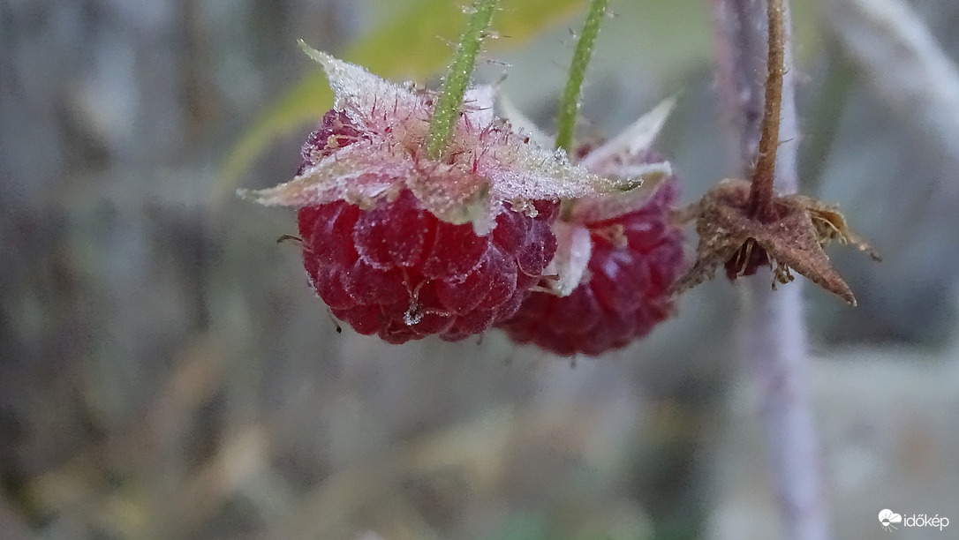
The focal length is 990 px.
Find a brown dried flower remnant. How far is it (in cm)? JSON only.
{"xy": [767, 238], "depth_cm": 6.4}
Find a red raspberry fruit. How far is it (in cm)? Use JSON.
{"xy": [415, 258], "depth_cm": 5.8}
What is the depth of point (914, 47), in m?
0.081
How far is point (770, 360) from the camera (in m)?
0.090
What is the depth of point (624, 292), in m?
0.076
